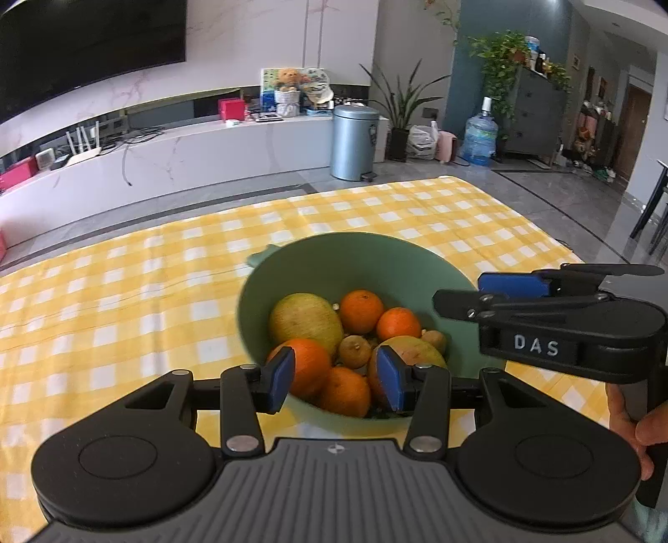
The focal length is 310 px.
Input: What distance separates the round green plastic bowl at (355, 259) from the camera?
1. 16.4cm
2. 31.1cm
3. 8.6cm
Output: 2.
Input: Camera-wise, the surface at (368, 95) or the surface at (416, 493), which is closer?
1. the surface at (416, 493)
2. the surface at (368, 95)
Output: 1.
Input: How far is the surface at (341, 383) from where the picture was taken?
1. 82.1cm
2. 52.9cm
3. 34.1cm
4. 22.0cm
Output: 4.
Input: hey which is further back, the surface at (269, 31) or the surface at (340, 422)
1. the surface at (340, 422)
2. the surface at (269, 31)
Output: 2.
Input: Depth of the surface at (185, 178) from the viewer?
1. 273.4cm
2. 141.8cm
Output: 2.
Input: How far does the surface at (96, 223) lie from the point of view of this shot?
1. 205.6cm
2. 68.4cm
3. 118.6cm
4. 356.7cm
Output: 3.
